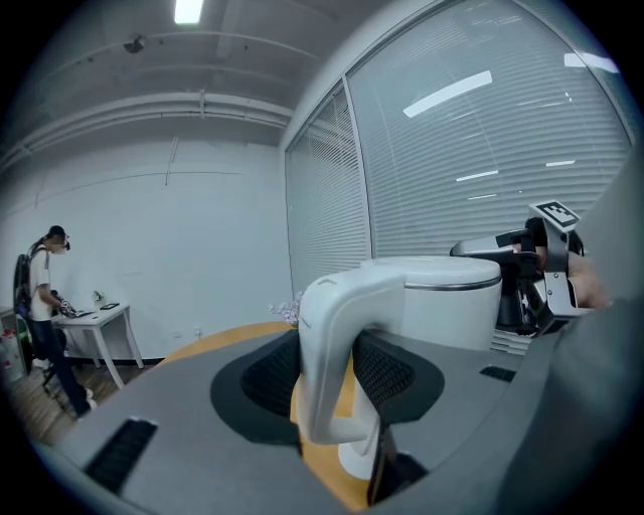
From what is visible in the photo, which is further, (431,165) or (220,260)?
(220,260)

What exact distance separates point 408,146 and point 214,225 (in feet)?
5.321

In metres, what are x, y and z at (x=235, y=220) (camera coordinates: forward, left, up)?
(1.394, 0.869, 0.369)

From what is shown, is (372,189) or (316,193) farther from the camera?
(316,193)

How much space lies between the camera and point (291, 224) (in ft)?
4.720

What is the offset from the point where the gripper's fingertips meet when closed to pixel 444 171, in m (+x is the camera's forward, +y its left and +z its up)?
(0.296, -0.422, 0.356)

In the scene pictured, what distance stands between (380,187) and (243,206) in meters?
1.375

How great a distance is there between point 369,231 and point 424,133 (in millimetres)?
481

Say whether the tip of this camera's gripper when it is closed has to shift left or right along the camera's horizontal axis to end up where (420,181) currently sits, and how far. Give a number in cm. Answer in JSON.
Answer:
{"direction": "right", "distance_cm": 36.8}

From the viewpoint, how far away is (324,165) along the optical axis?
96.4cm

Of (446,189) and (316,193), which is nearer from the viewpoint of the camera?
(446,189)

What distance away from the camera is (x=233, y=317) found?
4.286 ft

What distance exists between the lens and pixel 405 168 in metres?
0.526

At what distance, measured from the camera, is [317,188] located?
1.048 metres

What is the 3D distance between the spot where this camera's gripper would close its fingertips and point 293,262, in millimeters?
1358

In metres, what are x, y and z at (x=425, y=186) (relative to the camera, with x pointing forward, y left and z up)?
(0.475, -0.387, 0.265)

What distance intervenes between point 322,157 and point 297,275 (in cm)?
100.5

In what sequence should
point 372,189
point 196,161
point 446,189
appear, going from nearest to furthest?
point 446,189
point 372,189
point 196,161

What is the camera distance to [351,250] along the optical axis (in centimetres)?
80.9

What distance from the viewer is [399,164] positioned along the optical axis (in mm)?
541

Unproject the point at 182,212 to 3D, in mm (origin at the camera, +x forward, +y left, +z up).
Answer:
(1131, 1348, 431)

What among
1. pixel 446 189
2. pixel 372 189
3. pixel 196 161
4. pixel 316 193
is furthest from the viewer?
pixel 196 161

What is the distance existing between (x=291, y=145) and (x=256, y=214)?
84.5 centimetres

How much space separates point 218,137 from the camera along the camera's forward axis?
1.309m

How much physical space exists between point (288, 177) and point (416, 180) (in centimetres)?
132.4

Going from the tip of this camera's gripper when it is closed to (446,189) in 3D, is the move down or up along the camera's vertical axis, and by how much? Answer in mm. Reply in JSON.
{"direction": "up", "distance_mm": 289}

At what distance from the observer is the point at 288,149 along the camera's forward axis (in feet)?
4.802
